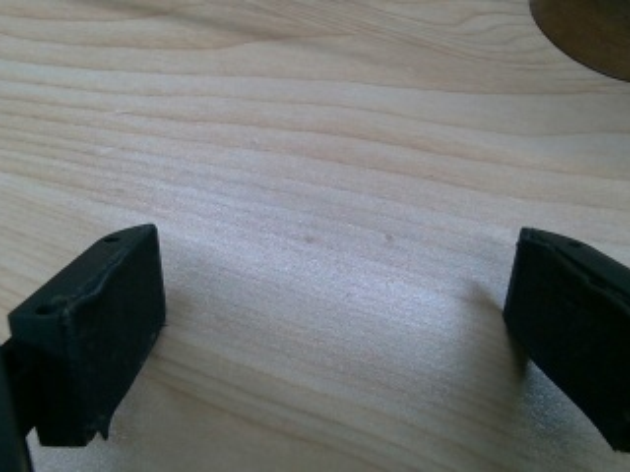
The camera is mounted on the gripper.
| the point at x=382, y=148 depth value (millimetres) | 124 |
| the point at x=382, y=148 to the point at x=619, y=439 dist (millimetres) | 85 |
| depth to the point at x=93, y=71 (millimetres) | 134 |
